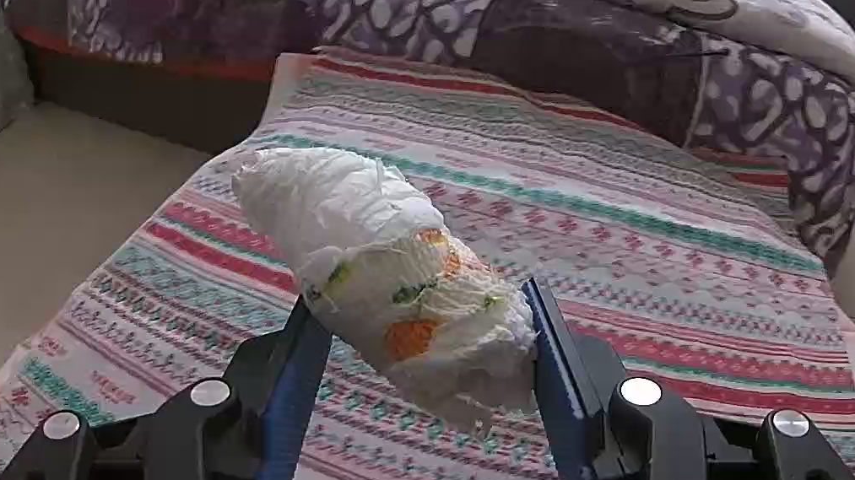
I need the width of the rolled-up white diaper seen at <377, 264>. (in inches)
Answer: That'd be about 1.2 inches.
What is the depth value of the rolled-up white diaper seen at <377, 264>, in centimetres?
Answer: I'd say 9.8 centimetres.
